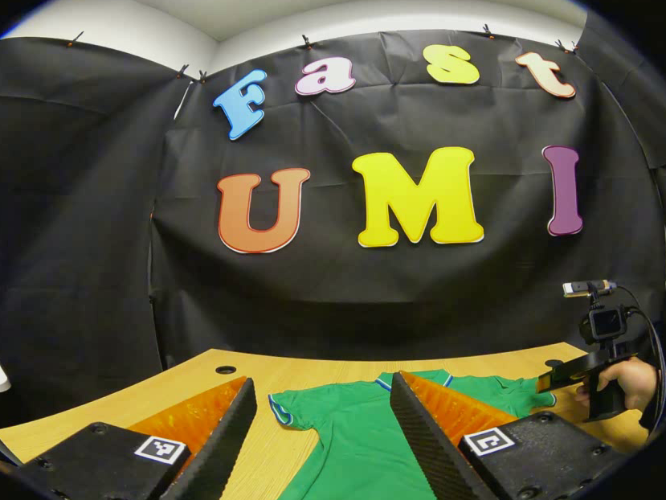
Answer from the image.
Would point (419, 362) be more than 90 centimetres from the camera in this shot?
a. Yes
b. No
b
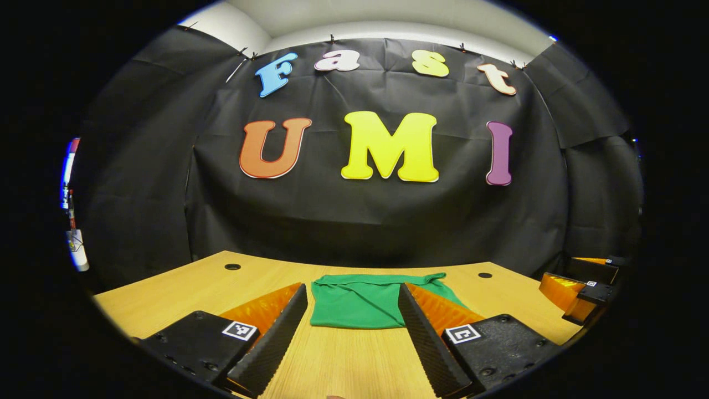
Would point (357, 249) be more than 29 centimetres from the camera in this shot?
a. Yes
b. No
a
